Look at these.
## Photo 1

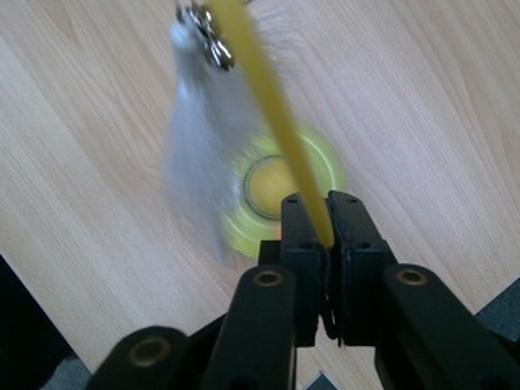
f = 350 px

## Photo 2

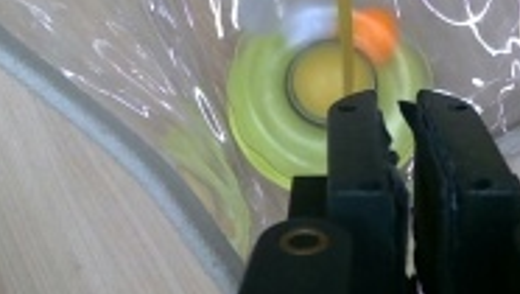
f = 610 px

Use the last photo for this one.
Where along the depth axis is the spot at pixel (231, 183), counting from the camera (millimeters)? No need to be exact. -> about 303 mm
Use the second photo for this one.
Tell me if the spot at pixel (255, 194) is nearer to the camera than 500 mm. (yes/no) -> yes
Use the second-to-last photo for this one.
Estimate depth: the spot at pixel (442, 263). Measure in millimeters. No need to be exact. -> about 263 mm
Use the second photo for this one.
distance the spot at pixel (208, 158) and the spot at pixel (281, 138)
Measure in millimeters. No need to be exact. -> about 44 mm
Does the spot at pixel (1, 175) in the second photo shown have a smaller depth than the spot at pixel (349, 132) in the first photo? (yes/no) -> no
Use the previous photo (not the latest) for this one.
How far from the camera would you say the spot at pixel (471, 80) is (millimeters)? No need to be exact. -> about 270 mm
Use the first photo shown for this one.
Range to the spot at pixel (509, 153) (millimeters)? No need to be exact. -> about 269 mm
